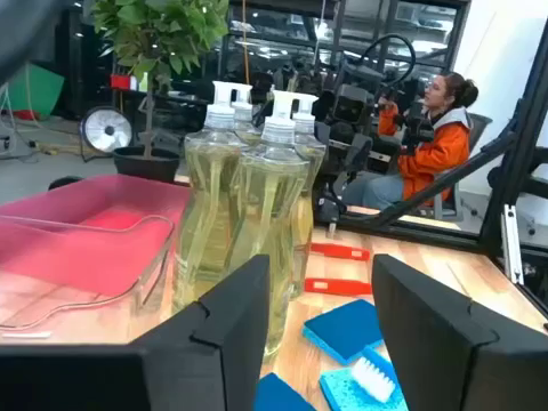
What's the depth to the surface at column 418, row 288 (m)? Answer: 0.079
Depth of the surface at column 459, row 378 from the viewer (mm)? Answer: 61
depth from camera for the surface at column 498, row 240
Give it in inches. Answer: 26.6
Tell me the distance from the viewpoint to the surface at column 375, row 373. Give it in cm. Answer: 30.5
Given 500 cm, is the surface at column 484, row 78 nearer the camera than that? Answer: yes
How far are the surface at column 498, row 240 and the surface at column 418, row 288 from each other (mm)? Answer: 714
